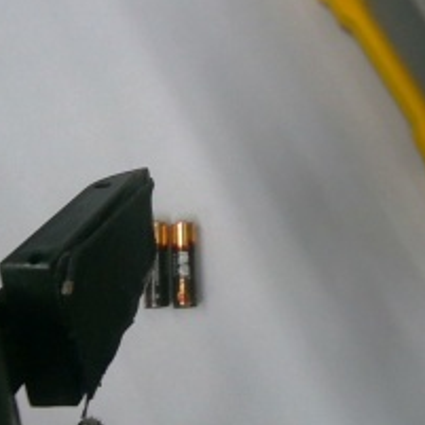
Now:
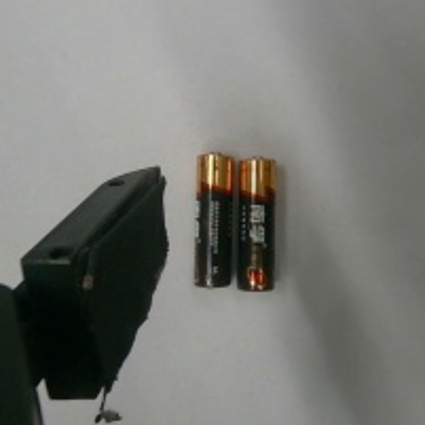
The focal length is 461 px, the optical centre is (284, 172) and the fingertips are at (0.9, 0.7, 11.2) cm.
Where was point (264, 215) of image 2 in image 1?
[188, 258]
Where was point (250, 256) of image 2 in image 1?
[180, 285]
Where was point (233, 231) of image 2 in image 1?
[168, 270]
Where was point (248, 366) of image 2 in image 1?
[184, 362]
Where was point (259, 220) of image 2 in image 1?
[184, 261]
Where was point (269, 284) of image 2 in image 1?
[194, 303]
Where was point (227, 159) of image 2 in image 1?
[162, 224]
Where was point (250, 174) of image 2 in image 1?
[177, 232]
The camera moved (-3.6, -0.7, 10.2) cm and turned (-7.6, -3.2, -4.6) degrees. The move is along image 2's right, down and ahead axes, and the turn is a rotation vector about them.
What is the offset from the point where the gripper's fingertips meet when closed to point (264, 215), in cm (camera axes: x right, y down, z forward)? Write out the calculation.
In image 1: (188, 258)
Lens distortion: small
Without the rotation = (188, 258) rotated by (7.6, 3.2, 4.6) degrees = (212, 189)
Parallax in x = 212 - 264 = -52 px
Pixels from centre = 212 - 284 = -72 px
Depth = (focal length · move right - pixels from centre · move ahead) / parallax = (461 · (-3.6) - (-72) · 10.2) / (-52) = (-1659.6 - (-734.4)) / (-52) = -925.2 / (-52) = 17.8 cm
Right of the camera = (x - centre x) · depth / focal length = (264 - 284) · 17.8 / 461 = -0.8 cm
Down from the camera = (y - centre y) · depth / focal length = (215 - 172) · 17.8 / 461 = 1.7 cm
Offset = (right, down, depth) - fingertips = (-0.8, 1.7, 17.8) - (0.9, 0.7, 11.2) = (-1.7, 1.0, 6.6) cm
Would closing now pinch that exact spot? no
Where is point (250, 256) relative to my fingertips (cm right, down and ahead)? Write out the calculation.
In image 1: (180, 285)
Lens distortion: small
Without the rotation = (180, 285) rotated by (7.6, 3.2, 4.6) degrees = (203, 214)
Parallax in x = 203 - 250 = -47 px
Pixels from centre = 203 - 284 = -81 px
Depth = (focal length · move right - pixels from centre · move ahead) / parallax = (461 · (-3.6) - (-81) · 10.2) / (-47) = (-1659.6 - (-826.2)) / (-47) = -833.4 / (-47) = 17.7 cm
Right of the camera = (x - centre x) · depth / focal length = (250 - 284) · 17.7 / 461 = -1.3 cm
Down from the camera = (y - centre y) · depth / focal length = (256 - 172) · 17.7 / 461 = 3.2 cm
Offset = (right, down, depth) - fingertips = (-1.3, 3.2, 17.7) - (0.9, 0.7, 11.2) = (-2.2, 2.5, 6.5) cm
Would closing now pinch that exact spot? no
